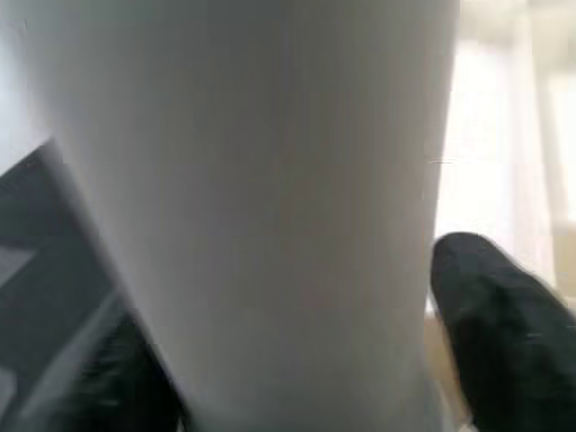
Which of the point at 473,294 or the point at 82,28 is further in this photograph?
the point at 473,294

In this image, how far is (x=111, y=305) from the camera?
0.223ft

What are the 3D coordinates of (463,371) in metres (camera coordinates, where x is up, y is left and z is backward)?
(-0.025, -0.028, -0.074)

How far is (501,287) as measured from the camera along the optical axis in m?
0.070

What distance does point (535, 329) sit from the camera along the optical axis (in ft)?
0.205

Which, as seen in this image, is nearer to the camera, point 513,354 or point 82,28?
point 82,28

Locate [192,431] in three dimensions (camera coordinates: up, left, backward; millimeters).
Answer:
(-33, 15, -69)

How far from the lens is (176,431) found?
0.069 m

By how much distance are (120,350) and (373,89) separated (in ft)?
0.156

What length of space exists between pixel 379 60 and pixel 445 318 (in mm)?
55

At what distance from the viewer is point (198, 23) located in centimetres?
3.9

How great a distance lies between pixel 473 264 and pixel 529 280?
0.41 inches

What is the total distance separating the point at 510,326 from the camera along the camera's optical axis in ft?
0.216

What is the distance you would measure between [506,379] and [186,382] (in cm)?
4.5

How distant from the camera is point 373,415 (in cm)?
6.1

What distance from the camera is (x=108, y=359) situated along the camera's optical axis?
6.1 cm

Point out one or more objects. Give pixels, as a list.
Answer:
- leg (258, 206)
